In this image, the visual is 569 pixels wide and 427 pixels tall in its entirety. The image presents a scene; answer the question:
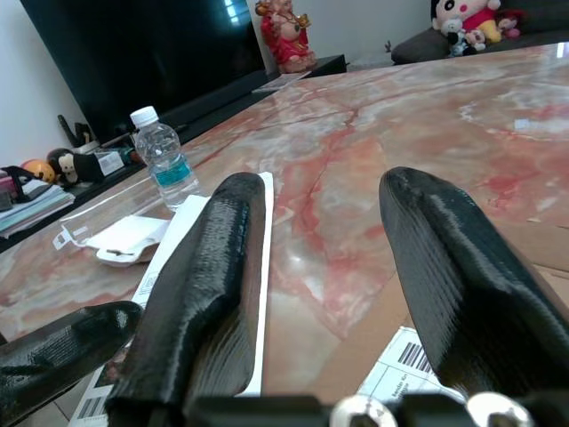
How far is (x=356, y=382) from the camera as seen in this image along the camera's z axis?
20.6cm

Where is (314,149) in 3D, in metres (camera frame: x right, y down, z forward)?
(0.046, -0.086, 0.532)

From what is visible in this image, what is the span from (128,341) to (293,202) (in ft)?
0.829

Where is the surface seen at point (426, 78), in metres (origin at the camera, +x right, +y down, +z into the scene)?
(0.273, -0.246, 0.683)

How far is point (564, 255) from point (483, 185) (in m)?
0.115

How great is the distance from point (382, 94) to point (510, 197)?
0.411 meters

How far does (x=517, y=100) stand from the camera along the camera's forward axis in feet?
1.571

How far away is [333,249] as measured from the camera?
32.0 centimetres

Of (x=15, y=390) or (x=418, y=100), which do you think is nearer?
(x=15, y=390)

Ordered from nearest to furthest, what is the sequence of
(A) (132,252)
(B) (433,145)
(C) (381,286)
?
(C) (381,286) < (A) (132,252) < (B) (433,145)

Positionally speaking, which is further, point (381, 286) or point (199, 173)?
point (199, 173)

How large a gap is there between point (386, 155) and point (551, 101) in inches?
8.60

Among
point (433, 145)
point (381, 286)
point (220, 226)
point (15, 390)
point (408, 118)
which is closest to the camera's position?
point (220, 226)

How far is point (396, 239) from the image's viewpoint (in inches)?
3.46

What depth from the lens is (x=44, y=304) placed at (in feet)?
1.252

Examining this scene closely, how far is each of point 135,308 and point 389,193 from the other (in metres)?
0.166

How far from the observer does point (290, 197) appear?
0.423 meters

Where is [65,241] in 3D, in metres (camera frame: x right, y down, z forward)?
(-0.308, 0.047, 0.507)

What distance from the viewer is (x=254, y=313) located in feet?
0.232

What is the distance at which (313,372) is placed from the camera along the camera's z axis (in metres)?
0.224

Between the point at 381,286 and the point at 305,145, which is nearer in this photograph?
the point at 381,286

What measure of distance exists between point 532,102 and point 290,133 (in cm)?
34.9

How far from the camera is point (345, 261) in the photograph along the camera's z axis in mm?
302
